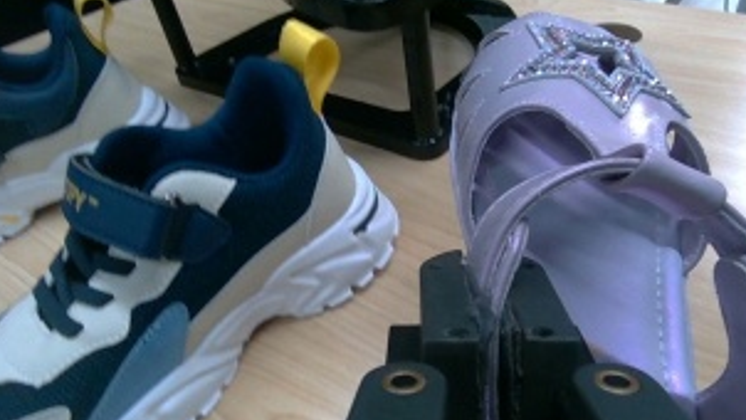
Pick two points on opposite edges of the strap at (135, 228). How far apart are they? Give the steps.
Actual size ≈ 2.1 cm
Edges: (126, 250), (150, 196)
Size in pixels = √((150 - 126)² + (250 - 196)²) = 59 px
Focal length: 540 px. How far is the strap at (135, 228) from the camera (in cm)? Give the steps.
Distance = focal length · actual size / size in pixels = 540 · 2.1 / 59 = 19.2 cm
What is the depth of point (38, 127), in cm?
30.3
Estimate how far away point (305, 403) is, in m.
0.228
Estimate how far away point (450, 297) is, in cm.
9.0
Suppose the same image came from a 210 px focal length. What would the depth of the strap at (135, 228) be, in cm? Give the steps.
Distance = focal length · actual size / size in pixels = 210 · 2.1 / 59 = 7.5 cm
